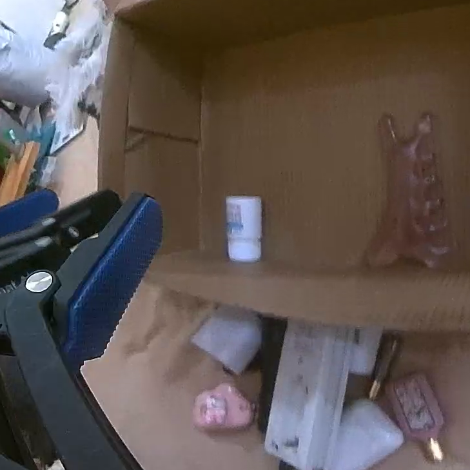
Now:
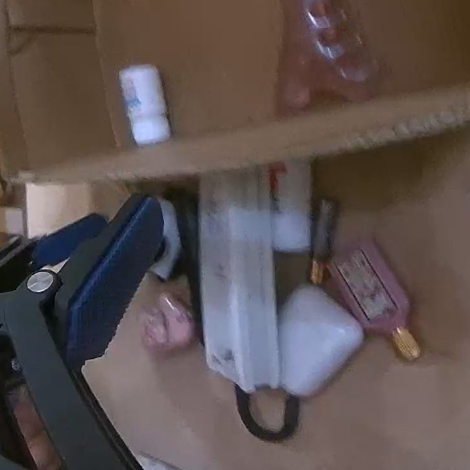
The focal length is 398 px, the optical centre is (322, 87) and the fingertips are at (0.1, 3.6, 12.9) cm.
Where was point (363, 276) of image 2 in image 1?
[413, 398]
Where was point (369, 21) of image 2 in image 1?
[456, 208]
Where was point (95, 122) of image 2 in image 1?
[185, 226]
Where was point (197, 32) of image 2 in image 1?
[305, 180]
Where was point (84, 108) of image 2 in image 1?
[179, 211]
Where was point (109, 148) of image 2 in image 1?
[194, 250]
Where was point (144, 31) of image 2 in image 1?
[252, 161]
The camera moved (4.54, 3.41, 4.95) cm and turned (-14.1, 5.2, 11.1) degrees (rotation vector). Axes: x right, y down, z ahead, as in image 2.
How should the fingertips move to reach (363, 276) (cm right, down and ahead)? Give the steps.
Match in image 1: (413, 398)
Lens distortion: too large to triangulate
Depth ≈ 16.5 cm
Right of the camera ≈ 1.8 cm
Down from the camera ≈ 8.6 cm
From the fingertips = (right, down, depth) − fingertips = (1.8, 8.6, 16.5) − (0.1, 3.6, 12.9) = (1.7, 5.0, 3.6) cm
Would closing now pinch that exact spot? no
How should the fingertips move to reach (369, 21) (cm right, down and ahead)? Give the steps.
Match in image 1: (456, 208)
Lens distortion: too large to triangulate
Depth ≈ 19.2 cm
Right of the camera = (x − centre x) × depth ÷ focal length = (369 − 322) × 19.2 ÷ 398 = 2.3 cm
Down from the camera = (y − centre y) × depth ÷ focal length = (21 − 87) × 19.2 ÷ 398 = -3.2 cm
From the fingertips = (right, down, depth) − fingertips = (2.3, -3.2, 19.2) − (0.1, 3.6, 12.9) = (2.2, -6.8, 6.3) cm
Would closing now pinch that exact spot? no
